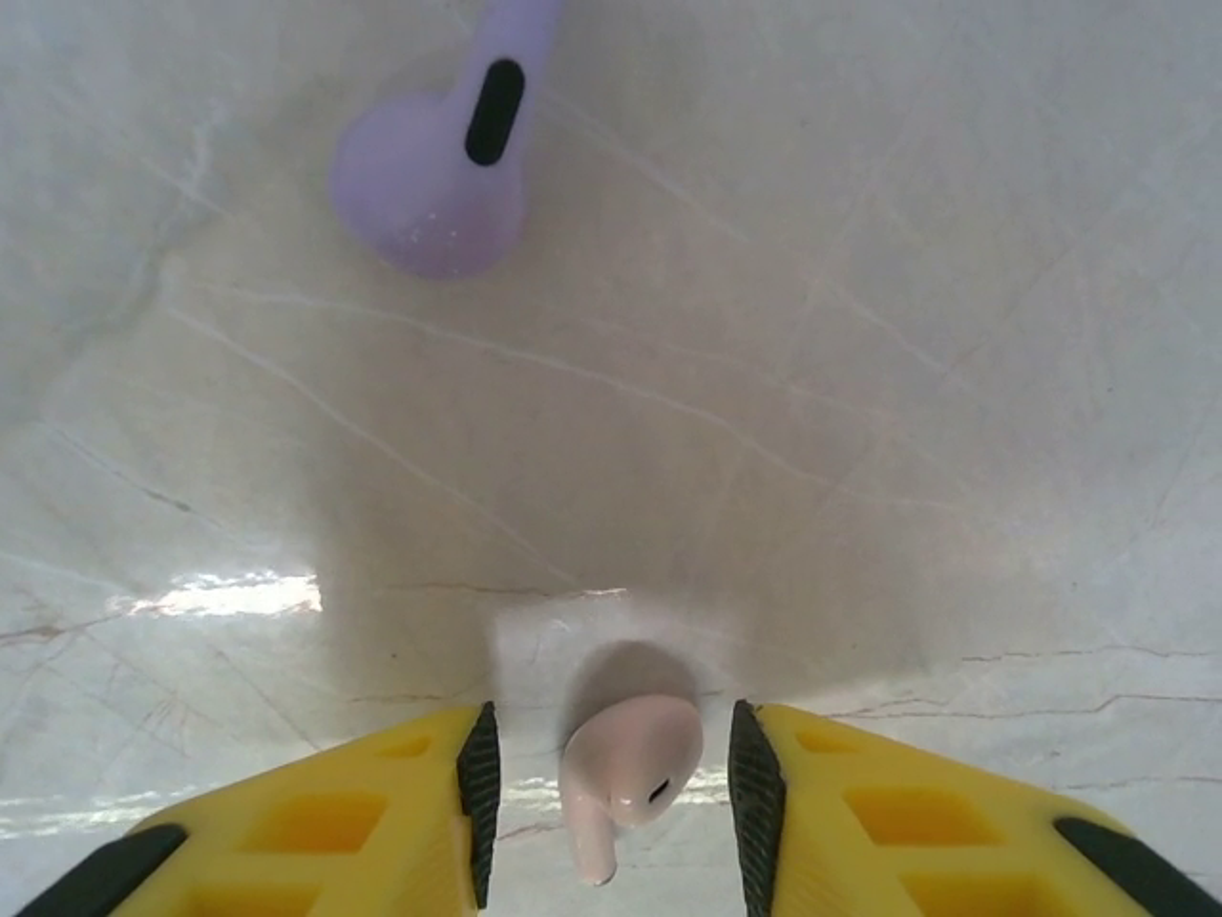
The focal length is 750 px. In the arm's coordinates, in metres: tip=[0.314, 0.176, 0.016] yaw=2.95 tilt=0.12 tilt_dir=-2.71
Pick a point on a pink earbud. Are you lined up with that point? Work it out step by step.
Pink earbud: at (631, 736)
Going straight down, the gripper lands at: (613, 744)
Offset right in the picture ≈ 0.003 m
Offset up in the picture ≈ 0.002 m
Picture right, in the arm's axes = (cos(yaw), sin(yaw)) = (cos(2.95), sin(2.95)) = (-0.982, 0.190)
Picture up, in the arm's axes = (-sin(yaw), cos(yaw)) = (-0.190, -0.982)
Move = offset right * picture right + offset up * picture up = 0.003 * (-0.982, 0.190) + 0.002 * (-0.190, -0.982) = (-0.003, -0.001) m
Goal = tip + move = (0.314, 0.176) + (-0.003, -0.001) = (0.311, 0.175) m
Length of the move = sqrt((-0.003)^2 + (-0.001)^2) = 0.003 m
Lined up (within 0.02 m)? 0.003 < 0.02, so yes
